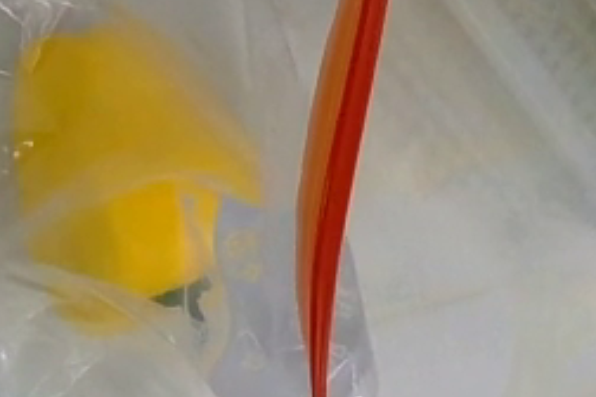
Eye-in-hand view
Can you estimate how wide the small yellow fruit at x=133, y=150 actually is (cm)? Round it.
~8 cm

